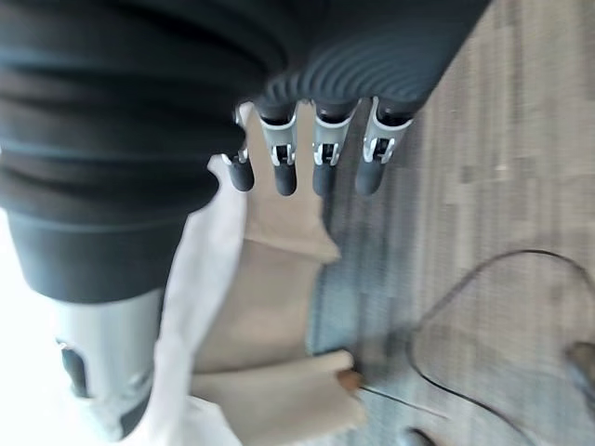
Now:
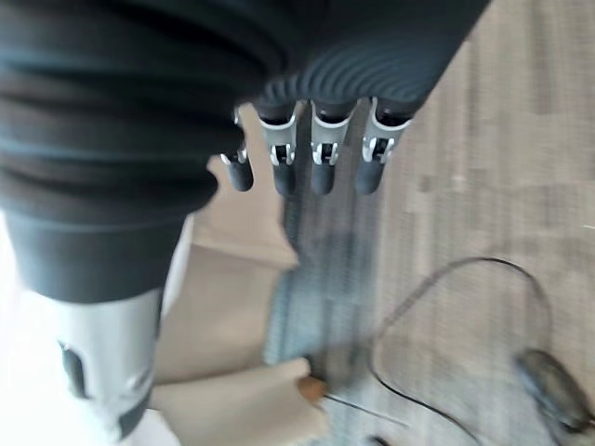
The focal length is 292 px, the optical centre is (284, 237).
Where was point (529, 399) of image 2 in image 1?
[578, 393]
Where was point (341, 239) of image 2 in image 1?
[376, 232]
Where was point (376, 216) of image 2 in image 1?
[414, 209]
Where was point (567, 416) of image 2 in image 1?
out of view
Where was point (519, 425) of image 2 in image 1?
[566, 419]
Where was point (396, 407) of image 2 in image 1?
[436, 399]
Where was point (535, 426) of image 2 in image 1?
[583, 420]
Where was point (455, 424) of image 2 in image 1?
[498, 417]
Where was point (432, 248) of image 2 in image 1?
[474, 240]
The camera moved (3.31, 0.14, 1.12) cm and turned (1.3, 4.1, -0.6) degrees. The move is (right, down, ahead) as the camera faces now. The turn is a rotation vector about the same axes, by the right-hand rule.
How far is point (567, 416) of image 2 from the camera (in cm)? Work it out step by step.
Match in image 1: out of view, so can't triangulate
Depth by eye ≈ 41.9 cm
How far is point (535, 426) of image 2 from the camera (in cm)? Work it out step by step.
Match in image 1: (583, 420)
Lens distortion: too large to triangulate
Depth by eye ≈ 46.6 cm
